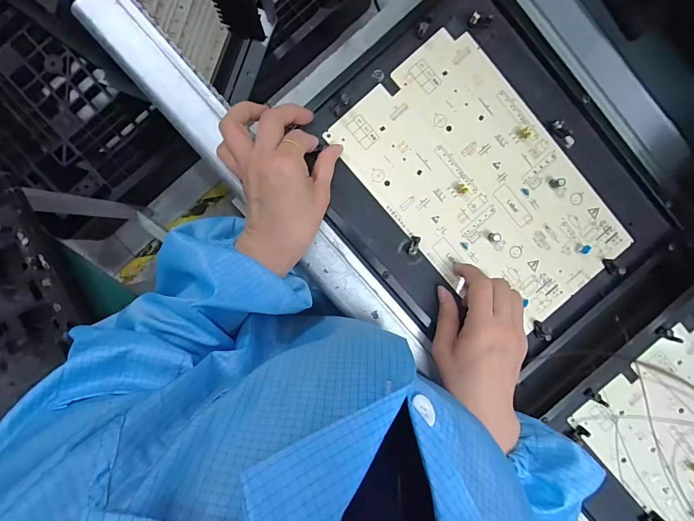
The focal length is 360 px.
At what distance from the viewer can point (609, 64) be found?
359 mm

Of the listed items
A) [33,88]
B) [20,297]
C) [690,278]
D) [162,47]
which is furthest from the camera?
[33,88]

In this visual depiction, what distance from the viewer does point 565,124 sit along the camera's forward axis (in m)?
0.351

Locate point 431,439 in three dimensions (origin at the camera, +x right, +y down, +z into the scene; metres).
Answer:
(0.049, 0.105, 0.211)

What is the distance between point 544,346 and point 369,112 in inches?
11.61

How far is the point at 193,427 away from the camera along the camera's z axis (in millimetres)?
197

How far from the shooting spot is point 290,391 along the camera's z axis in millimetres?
240

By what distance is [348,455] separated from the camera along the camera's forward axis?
186 millimetres

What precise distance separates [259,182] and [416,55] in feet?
0.670

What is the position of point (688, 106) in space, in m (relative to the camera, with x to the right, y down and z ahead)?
(0.341, -0.153, 0.360)

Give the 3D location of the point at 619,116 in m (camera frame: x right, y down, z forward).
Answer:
(0.271, -0.143, 0.359)

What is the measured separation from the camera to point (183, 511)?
173mm

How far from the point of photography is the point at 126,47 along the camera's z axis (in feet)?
1.086

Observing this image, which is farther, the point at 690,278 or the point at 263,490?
the point at 690,278

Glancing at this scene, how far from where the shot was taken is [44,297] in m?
0.450

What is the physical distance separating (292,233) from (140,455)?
0.594 ft

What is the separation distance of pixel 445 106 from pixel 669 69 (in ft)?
0.742

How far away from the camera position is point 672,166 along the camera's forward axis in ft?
1.171

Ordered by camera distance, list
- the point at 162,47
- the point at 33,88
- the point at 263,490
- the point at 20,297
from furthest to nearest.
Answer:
the point at 33,88, the point at 20,297, the point at 162,47, the point at 263,490

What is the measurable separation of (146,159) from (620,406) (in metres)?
1.015

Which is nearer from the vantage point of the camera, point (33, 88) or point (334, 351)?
point (334, 351)

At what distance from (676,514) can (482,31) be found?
54.5 cm

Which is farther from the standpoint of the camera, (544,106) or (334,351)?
(544,106)
